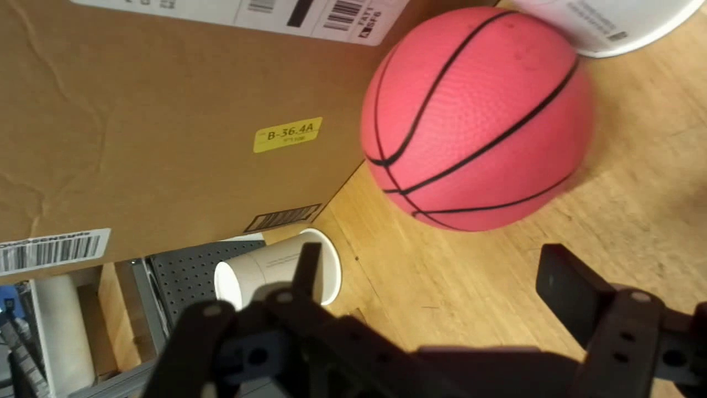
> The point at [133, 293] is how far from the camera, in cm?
93.9 centimetres.
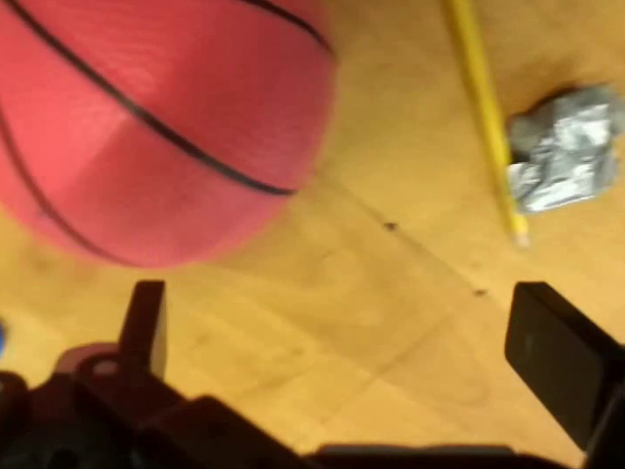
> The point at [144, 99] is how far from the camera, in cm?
16.2 centimetres.
